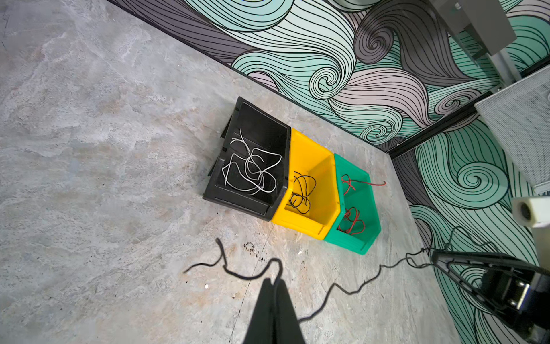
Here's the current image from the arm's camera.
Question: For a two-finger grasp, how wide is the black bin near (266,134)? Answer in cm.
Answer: Approx. 11.8 cm

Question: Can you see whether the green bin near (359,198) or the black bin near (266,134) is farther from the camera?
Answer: The green bin

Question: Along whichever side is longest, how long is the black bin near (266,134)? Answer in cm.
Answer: Approx. 18.3 cm

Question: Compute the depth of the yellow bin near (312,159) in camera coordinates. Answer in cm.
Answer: Approx. 45.3 cm

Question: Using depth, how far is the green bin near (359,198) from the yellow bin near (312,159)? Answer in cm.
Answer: Approx. 15.2 cm

